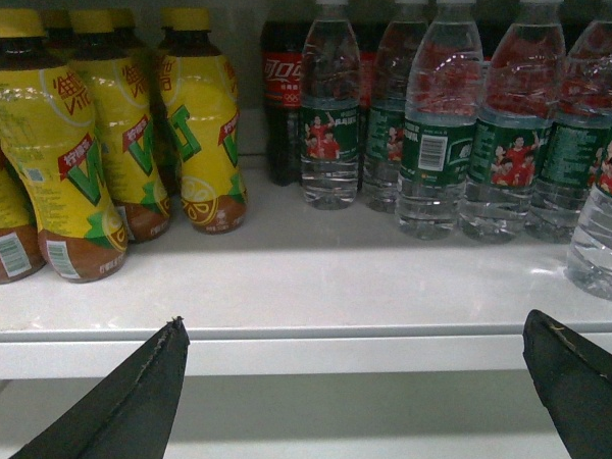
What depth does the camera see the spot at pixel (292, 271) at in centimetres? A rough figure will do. Depth: 36 cm.
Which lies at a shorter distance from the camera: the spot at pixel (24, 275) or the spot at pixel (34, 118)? The spot at pixel (34, 118) is in front.
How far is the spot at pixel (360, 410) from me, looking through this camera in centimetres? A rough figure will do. It's about 52 cm away.
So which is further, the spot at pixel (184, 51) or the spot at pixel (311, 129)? The spot at pixel (311, 129), by depth.
